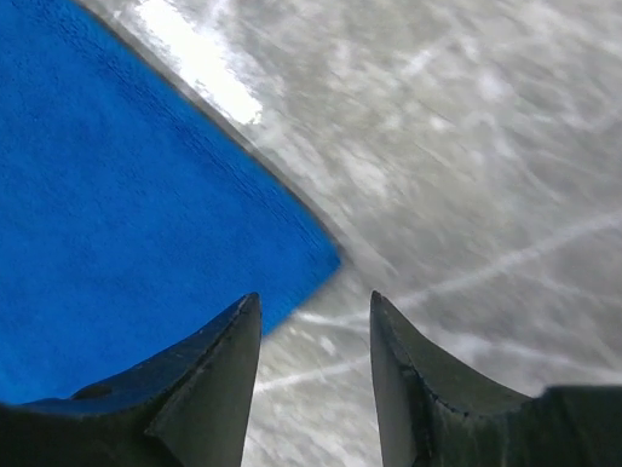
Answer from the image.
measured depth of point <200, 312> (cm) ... 20.3
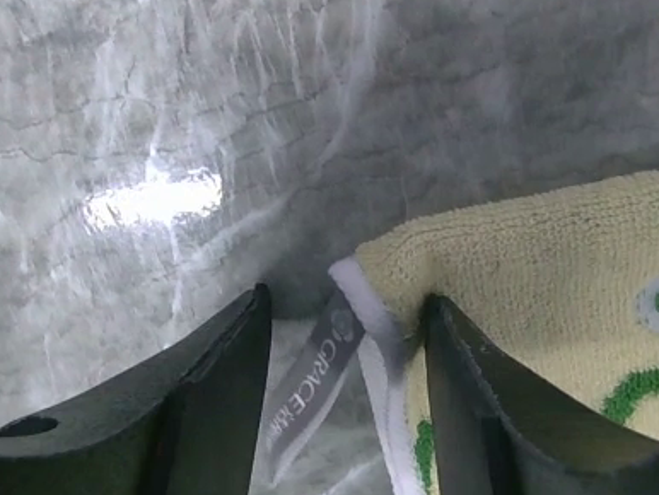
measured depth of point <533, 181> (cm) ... 13.8
